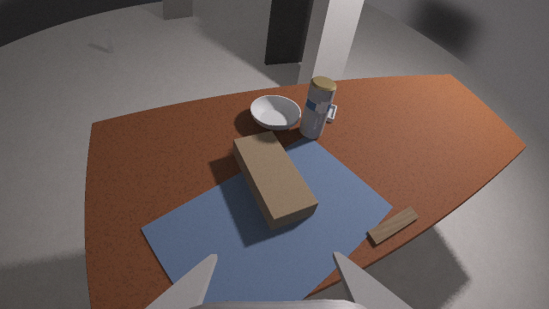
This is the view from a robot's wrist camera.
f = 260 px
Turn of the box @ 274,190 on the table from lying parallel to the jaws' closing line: 66°
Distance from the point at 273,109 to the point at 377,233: 37.0 centimeters
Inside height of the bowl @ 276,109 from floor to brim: 2.8 centimeters
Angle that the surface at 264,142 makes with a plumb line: 90°
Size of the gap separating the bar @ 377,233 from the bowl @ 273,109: 26.8 centimeters
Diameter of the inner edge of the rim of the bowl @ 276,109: 11.0 centimeters
